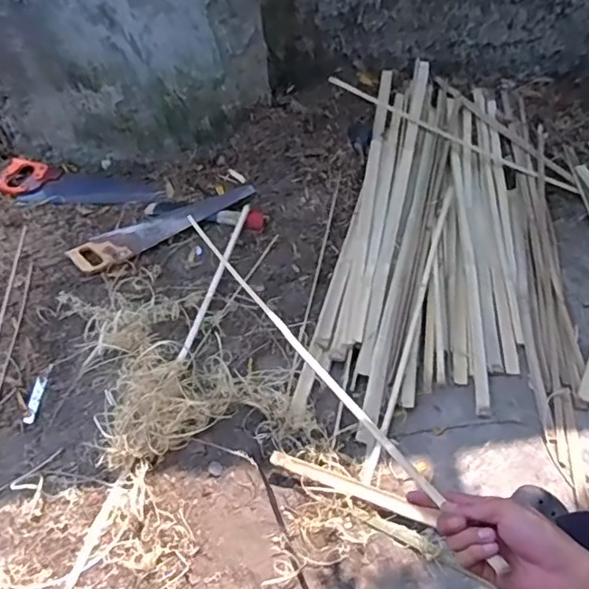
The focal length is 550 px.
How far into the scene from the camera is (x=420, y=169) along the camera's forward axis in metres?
1.598

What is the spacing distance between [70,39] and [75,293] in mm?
639

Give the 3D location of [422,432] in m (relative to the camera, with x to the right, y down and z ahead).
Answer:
(0.277, 0.300, 1.152)

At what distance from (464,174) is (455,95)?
1.133 feet

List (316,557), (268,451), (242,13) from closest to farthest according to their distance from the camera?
(316,557) → (268,451) → (242,13)

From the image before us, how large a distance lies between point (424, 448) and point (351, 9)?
1.364 meters

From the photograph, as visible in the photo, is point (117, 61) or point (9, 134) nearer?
point (117, 61)

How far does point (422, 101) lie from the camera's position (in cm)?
175.3

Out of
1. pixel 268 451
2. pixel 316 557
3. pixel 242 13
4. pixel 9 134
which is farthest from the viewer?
pixel 9 134

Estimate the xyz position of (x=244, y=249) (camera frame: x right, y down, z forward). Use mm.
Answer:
(-131, -112, 1495)

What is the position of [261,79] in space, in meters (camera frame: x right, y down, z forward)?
(-0.091, -0.605, 1.670)

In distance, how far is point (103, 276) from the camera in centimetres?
145.2

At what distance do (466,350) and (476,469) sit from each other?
28.9 centimetres

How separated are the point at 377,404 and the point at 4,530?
777 millimetres

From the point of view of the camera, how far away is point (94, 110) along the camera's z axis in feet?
5.422

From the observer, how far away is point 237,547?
994mm

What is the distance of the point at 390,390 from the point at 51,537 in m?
0.738

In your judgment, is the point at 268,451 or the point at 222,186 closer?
the point at 268,451

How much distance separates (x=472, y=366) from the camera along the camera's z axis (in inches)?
48.82

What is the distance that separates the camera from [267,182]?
1.646m

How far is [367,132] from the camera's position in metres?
1.727

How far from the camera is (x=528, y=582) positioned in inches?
17.86

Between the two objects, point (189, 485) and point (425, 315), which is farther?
point (425, 315)
